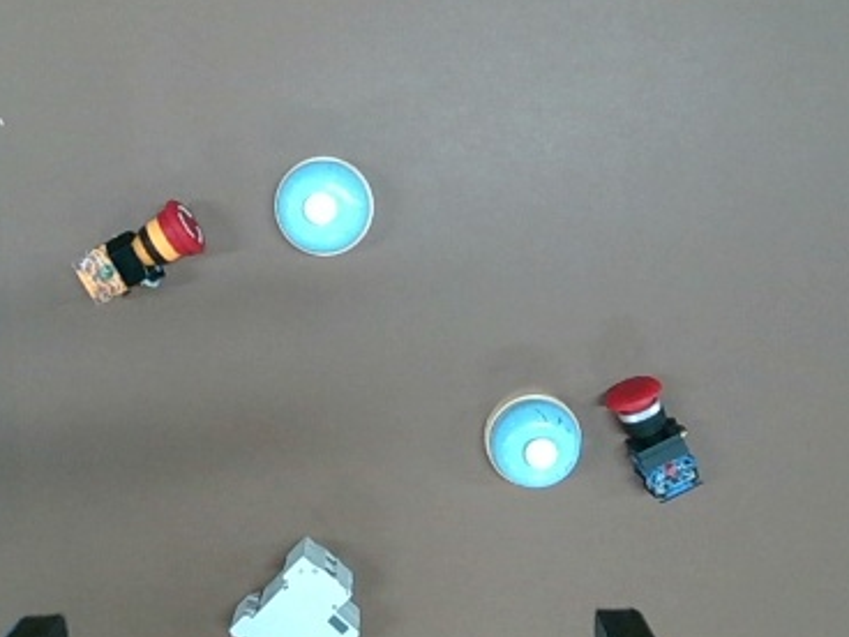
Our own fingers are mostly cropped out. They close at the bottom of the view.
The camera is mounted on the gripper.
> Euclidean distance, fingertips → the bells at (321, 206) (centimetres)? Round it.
40 cm
